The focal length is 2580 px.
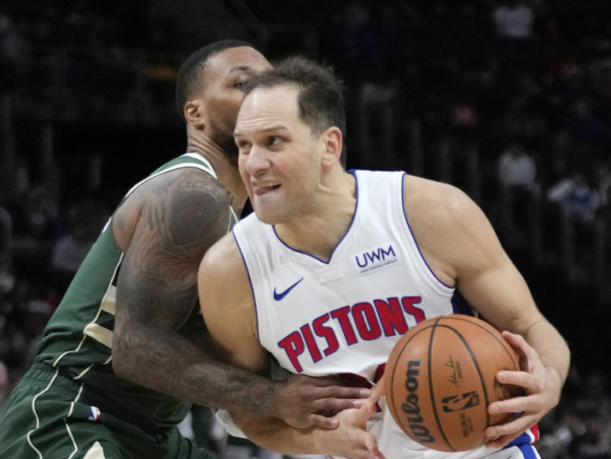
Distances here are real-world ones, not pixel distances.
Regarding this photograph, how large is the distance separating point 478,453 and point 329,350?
0.57m

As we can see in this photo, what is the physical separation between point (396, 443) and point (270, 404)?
16.9 inches

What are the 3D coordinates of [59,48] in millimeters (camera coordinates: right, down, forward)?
(-3057, -2247, 31989)

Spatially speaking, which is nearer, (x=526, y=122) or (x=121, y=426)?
(x=121, y=426)

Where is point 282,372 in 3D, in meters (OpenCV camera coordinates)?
(-0.08, 0.47, 8.56)

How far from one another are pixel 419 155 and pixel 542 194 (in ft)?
5.39

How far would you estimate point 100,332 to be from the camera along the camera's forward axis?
8847mm

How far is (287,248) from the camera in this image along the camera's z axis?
8304 mm

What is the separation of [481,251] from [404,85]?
28.5m

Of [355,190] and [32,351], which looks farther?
[32,351]

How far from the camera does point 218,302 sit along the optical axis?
8.29 m

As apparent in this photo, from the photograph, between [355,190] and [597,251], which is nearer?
[355,190]

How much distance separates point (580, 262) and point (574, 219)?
20.3 inches

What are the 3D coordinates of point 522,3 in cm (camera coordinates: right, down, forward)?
(345, -358, 4101)

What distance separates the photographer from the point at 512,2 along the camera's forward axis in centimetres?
4075

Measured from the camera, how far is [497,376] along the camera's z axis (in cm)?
742

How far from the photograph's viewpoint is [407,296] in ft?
26.4

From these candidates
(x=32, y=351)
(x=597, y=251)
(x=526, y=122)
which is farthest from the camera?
(x=526, y=122)

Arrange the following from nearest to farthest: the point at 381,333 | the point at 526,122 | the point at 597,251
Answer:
the point at 381,333, the point at 597,251, the point at 526,122

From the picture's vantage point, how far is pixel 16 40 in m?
32.3

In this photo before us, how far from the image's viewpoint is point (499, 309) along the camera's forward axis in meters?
8.13

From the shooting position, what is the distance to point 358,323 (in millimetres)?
8108

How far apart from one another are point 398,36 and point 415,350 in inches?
1223
